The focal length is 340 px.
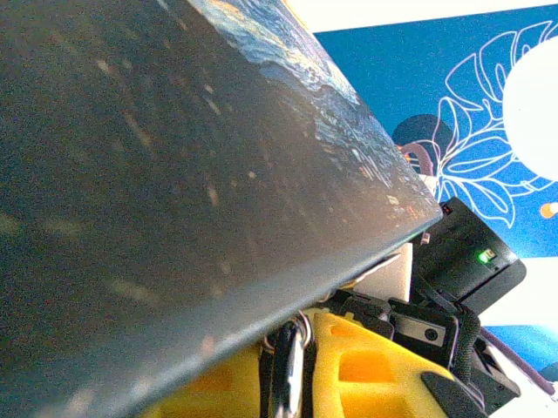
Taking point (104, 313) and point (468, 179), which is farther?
point (468, 179)

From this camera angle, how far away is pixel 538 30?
54.7 cm

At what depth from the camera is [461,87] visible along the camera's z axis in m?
0.57

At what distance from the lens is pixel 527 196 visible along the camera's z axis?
59.1cm

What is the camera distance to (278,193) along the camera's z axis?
0.07m

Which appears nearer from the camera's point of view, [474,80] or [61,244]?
[61,244]

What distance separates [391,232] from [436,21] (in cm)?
60.1

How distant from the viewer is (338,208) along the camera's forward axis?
0.08 meters

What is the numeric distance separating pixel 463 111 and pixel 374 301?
52.8 centimetres

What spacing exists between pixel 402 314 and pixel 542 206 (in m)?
0.58

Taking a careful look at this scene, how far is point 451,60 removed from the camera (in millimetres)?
566

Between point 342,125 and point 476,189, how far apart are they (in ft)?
1.91

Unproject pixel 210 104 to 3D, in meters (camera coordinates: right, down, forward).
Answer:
(-0.013, -0.019, 0.062)

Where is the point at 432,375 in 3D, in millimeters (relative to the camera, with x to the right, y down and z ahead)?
(28, 31, 62)

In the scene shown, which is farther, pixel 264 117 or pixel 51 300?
pixel 264 117

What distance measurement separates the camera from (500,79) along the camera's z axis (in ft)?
1.85

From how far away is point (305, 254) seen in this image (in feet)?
0.20

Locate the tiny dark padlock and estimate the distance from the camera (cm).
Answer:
(288, 363), 6.4 cm
